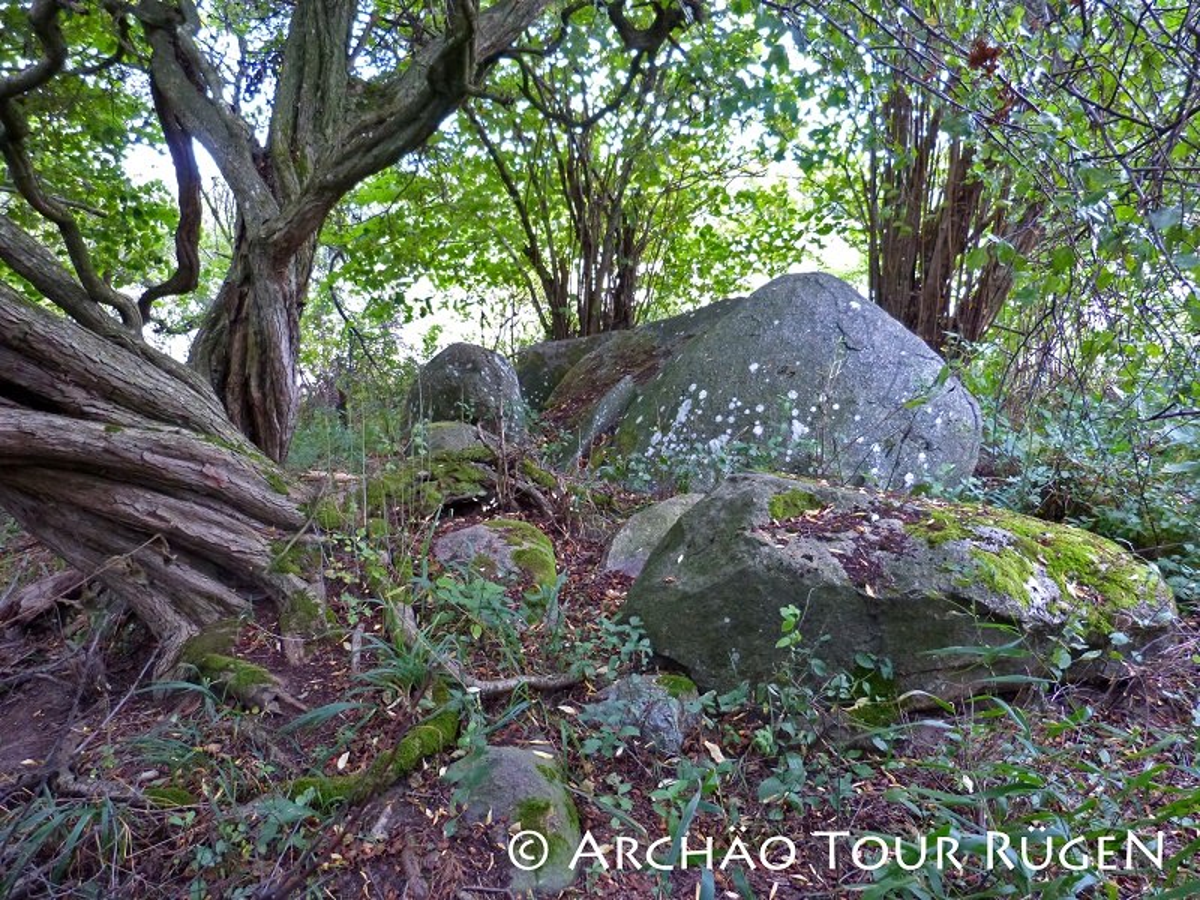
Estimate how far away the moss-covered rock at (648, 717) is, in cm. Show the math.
Opposite edges: (580, 714), (701, 714)
Real span ~ 39.7 cm
Span in pixels = 701 - 580 = 121 px
Focal length ~ 710 px
Distance = focal length * real span / span in pixels = 710 * 39.7 / 121 = 233.0 cm
